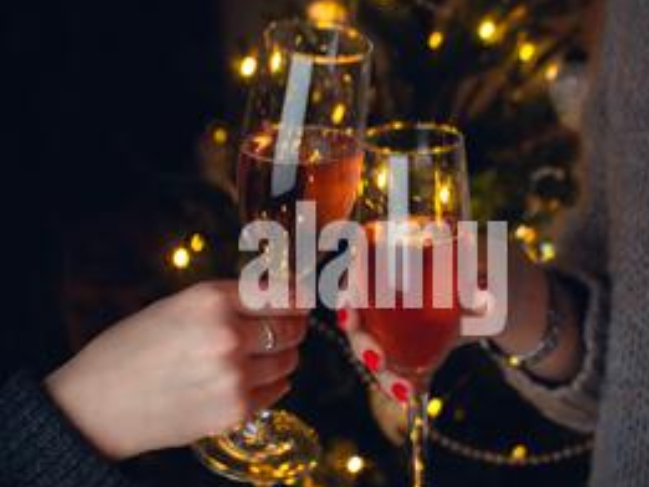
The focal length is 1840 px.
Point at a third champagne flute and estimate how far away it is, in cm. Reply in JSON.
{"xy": [414, 319], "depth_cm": 85.8}
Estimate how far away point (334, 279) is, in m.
0.91
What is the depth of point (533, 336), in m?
0.98
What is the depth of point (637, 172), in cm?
95.7
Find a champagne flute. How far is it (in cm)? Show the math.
Location: (289, 175)
Opposite edges: (254, 483), (319, 26)
Size in the image = √((319 − 254)² + (483 − 26)²) = 462 px
True size ≈ 21.7 cm
Depth = focal length × true size / size in the image = 1840 × 21.7 / 462 = 86.4 cm
